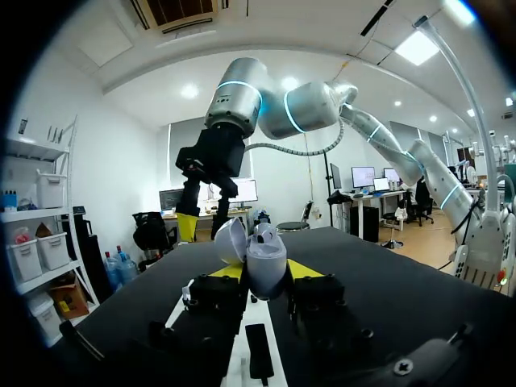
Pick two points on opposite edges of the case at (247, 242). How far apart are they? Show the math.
Physical span ≈ 5.1 cm
Edge pixels: (227, 221), (282, 280)
Apparent span = sqrt((282 - 227)^2 + (280 - 221)^2) = 81 px
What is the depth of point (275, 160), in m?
2.877
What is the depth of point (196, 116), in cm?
267.2
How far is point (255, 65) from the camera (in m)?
0.279
